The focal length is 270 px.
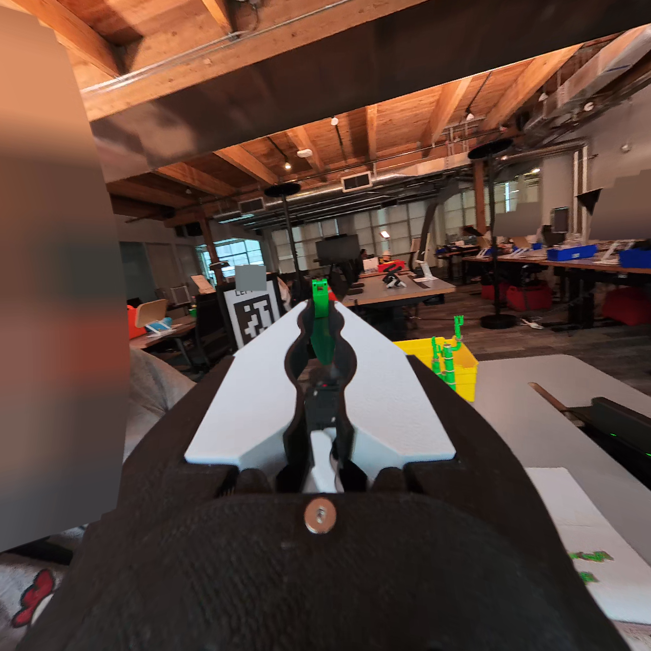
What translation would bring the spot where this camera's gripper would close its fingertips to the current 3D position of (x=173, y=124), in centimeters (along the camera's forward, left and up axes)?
(269.9, 158.7, 208.1)

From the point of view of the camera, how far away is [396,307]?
1921 millimetres

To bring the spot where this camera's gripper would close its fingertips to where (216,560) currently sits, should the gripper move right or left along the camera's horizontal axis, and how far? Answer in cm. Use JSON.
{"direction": "left", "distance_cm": 1.6}

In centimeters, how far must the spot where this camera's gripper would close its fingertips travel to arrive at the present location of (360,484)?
29.1

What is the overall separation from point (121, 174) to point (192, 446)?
4236 mm

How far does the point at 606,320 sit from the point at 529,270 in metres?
0.857

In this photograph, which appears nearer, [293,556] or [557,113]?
[293,556]

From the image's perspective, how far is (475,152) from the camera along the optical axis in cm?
283.3

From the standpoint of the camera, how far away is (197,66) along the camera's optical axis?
2.632 metres

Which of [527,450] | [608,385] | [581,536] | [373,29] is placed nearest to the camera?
[581,536]

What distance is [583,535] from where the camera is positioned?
0.332 meters

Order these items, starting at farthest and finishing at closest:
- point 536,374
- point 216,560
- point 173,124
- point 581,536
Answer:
point 173,124, point 536,374, point 581,536, point 216,560

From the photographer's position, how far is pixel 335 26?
237.9 centimetres

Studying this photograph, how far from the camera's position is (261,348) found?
0.324 ft

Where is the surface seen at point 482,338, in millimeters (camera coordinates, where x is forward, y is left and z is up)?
(2913, -1680, -139)

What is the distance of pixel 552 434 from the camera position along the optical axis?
503 mm

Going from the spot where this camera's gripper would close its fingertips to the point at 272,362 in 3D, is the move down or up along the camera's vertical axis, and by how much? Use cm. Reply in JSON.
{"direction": "down", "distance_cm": 2.6}

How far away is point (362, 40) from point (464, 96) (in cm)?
360.3

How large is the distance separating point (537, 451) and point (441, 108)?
597.8 centimetres

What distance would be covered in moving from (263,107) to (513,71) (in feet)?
14.521

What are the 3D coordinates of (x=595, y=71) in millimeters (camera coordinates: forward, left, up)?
(3323, -3286, 3096)

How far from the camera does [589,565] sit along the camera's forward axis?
0.983ft

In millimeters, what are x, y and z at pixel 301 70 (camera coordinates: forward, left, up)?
(2514, 223, 2345)

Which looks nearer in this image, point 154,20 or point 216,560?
point 216,560

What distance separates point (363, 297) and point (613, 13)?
9.417ft

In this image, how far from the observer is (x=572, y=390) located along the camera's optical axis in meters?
0.621

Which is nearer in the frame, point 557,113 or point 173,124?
point 173,124
